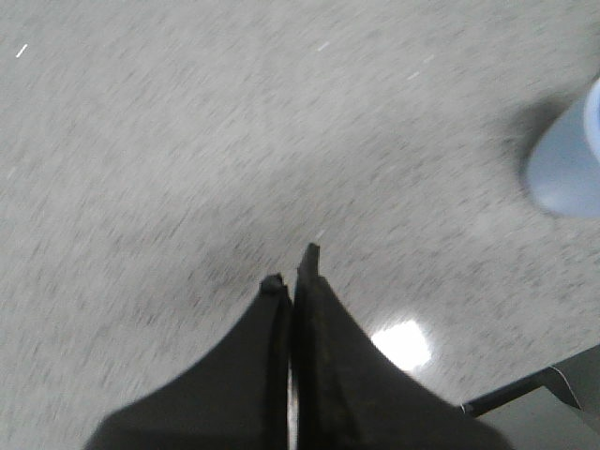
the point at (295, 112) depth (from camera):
345 millimeters
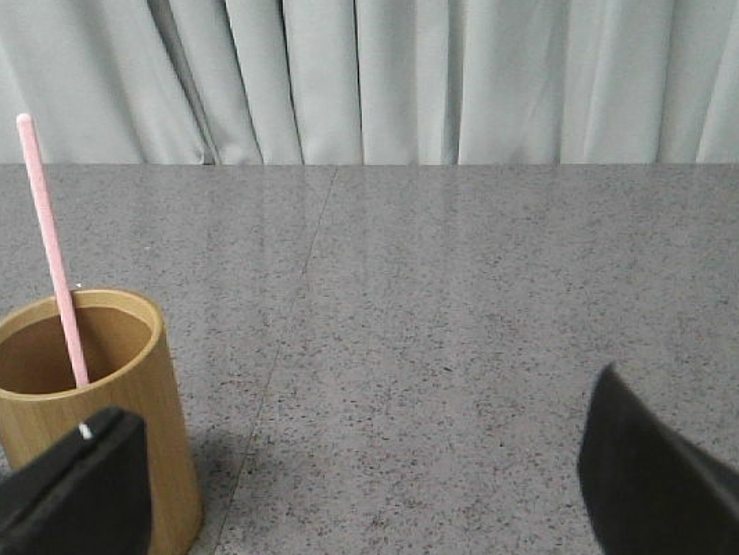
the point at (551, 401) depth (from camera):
450 millimeters
